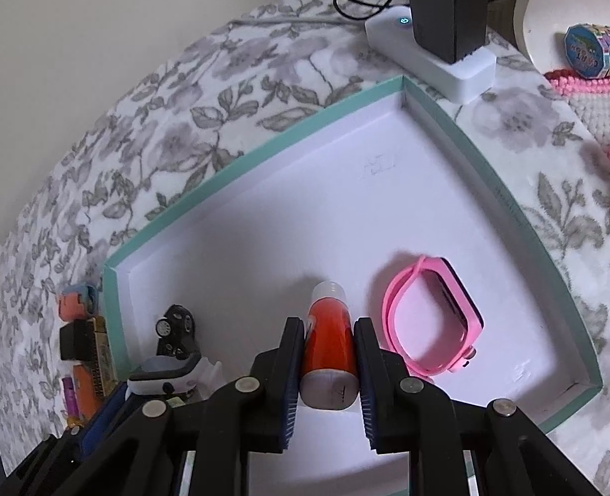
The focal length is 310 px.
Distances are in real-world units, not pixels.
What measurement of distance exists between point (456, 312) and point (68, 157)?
2.041 feet

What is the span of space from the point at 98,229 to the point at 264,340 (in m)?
0.260

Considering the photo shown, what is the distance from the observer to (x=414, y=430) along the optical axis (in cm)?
6.2

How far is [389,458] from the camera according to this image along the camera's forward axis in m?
0.145

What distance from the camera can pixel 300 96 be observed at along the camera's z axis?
0.816 ft

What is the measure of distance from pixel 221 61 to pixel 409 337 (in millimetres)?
353

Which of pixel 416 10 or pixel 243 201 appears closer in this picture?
pixel 416 10

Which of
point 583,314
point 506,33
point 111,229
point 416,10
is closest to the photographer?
point 583,314

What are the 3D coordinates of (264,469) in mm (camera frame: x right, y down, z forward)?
(-29, 148, 168)

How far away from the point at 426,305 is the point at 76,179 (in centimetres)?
50.0

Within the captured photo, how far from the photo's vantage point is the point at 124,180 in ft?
1.022

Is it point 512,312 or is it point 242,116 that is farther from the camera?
point 242,116

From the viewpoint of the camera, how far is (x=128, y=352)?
22.0 centimetres

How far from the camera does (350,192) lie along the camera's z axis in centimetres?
20.2

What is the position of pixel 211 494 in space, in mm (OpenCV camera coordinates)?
(-18, 45, 41)

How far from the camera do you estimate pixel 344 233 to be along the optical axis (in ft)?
0.642

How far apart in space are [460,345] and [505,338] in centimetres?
3.2

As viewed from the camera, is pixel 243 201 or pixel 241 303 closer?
pixel 241 303

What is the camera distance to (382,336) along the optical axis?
16.6 centimetres

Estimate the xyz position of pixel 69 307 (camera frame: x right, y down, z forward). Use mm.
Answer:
(-264, 65, 267)

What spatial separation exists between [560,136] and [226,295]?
275 millimetres

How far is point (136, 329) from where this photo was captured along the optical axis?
0.239 metres

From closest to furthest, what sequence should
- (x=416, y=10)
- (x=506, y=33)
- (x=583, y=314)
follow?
(x=583, y=314) < (x=416, y=10) < (x=506, y=33)
